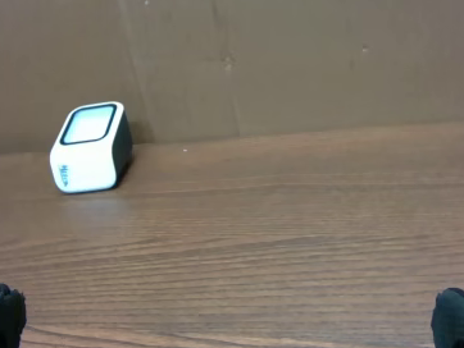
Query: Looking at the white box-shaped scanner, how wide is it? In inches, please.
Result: 4.4
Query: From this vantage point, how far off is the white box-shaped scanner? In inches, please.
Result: 21.6
